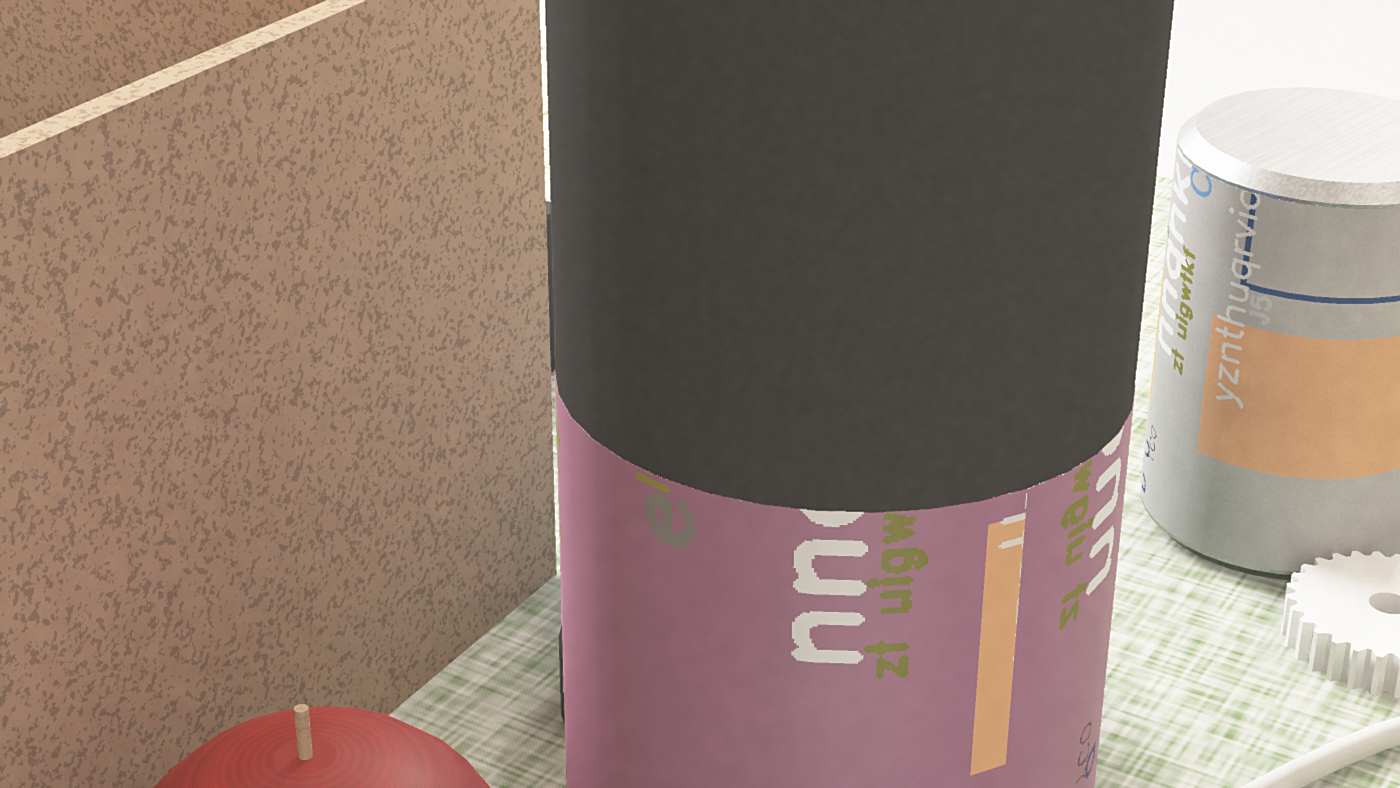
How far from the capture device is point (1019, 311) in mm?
301

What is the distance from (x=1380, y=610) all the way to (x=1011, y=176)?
1.022ft

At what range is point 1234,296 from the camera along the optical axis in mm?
556

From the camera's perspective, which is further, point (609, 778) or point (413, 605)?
point (413, 605)

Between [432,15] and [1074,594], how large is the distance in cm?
21.6

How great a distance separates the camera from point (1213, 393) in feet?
1.871

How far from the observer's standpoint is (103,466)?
16.70 inches

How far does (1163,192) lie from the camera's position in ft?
2.685

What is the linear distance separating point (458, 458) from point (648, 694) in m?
0.204

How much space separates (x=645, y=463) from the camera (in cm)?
31.9

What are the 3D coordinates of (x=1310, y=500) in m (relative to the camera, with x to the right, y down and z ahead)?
(0.153, 0.027, 0.570)

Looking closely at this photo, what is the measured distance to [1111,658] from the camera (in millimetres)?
554

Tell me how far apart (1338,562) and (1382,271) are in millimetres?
78

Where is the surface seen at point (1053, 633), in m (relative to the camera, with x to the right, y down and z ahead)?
(0.051, 0.035, 0.332)

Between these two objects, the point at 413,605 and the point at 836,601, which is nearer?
the point at 836,601

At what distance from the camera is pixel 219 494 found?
1.498 feet

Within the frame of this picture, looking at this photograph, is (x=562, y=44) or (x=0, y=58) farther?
(x=0, y=58)

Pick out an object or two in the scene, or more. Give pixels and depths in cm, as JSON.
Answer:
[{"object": "can", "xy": [1280, 333], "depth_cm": 55.2}]
